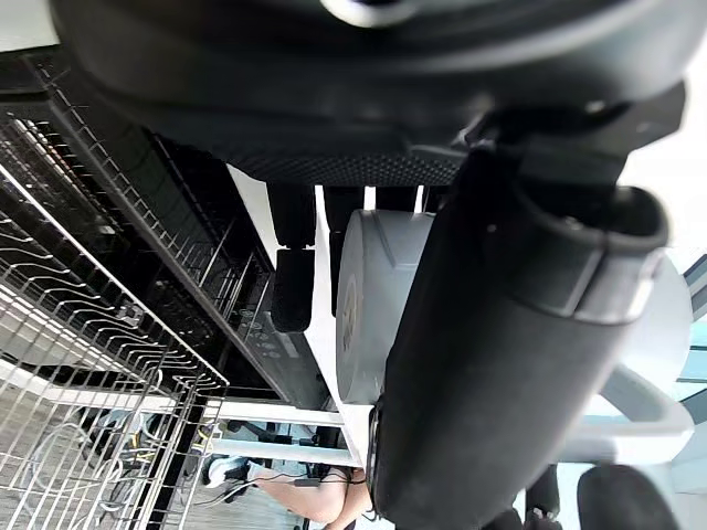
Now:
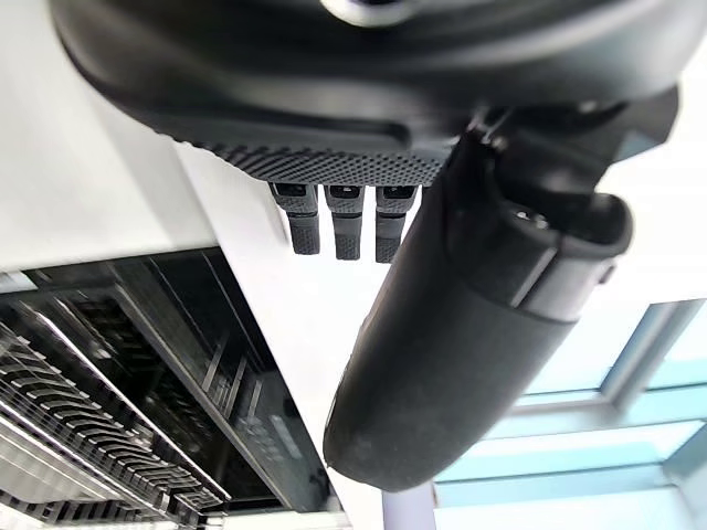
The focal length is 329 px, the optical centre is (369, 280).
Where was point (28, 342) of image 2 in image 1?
out of view
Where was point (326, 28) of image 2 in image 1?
on the gripper
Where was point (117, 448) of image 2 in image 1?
[106, 323]
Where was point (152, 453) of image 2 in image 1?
[145, 333]
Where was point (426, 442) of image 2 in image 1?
on the gripper
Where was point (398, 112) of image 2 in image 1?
moved
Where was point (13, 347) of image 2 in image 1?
out of view
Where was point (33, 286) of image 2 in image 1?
out of view
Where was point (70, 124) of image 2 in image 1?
out of view
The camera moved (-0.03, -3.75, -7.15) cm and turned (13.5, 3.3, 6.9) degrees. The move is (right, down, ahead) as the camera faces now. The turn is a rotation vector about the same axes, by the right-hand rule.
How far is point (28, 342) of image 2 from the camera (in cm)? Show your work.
Same point in image 1: out of view, so can't triangulate
Depth: about 29.6 cm
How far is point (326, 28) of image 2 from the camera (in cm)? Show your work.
Same point in image 1: it moves with the camera, so can't triangulate
Depth: about 3.8 cm
